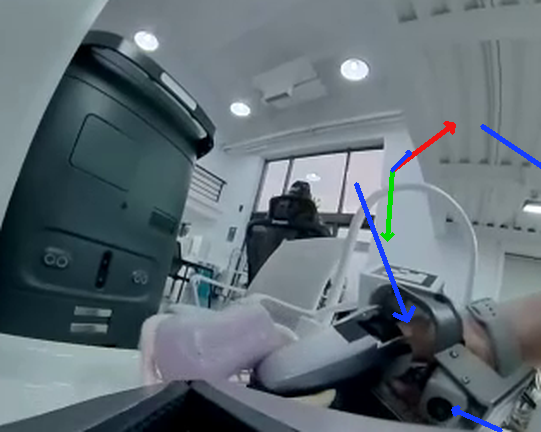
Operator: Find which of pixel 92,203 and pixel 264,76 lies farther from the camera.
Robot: pixel 264,76
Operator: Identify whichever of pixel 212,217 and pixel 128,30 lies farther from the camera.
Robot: pixel 212,217
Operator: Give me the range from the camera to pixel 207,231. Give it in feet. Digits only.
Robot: 22.2
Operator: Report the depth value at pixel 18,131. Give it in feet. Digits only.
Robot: 0.9
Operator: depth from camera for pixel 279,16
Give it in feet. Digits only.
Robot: 14.4
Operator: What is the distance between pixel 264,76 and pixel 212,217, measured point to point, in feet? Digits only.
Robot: 12.2
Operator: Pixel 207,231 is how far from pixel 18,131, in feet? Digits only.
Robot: 21.8
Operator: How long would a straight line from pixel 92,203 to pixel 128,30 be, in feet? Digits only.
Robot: 19.1
